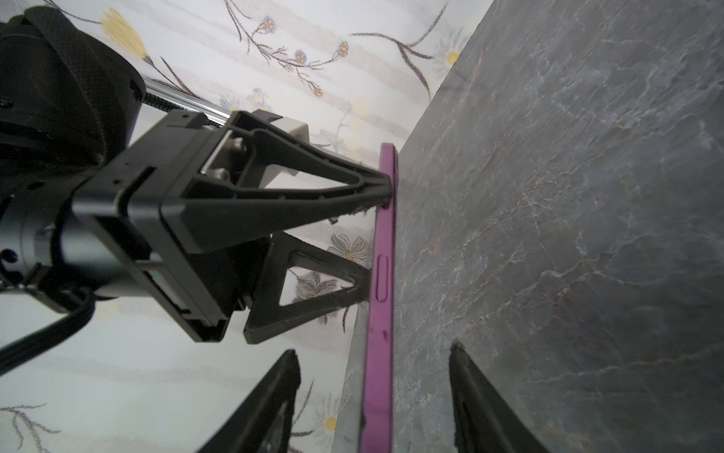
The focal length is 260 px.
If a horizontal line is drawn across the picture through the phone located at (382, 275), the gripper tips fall below it.
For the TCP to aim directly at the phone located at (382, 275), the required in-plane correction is 0.5 cm right and 3.2 cm up.
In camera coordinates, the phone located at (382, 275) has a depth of 8.8 cm.
